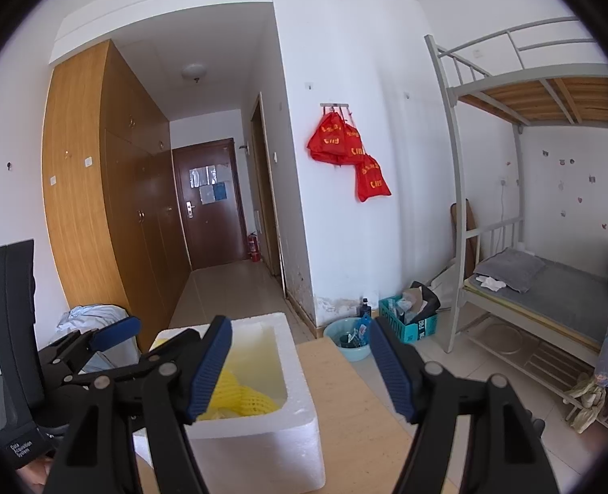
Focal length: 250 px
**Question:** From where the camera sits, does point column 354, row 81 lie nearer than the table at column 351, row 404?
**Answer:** no

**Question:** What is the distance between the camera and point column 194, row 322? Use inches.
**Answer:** 82.3 in

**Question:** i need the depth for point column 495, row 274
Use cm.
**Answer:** 105.3 cm

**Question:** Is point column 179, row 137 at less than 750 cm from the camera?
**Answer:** yes

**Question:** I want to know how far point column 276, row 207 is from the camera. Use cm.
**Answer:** 214.5 cm

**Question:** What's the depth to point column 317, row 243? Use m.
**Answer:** 1.542 m

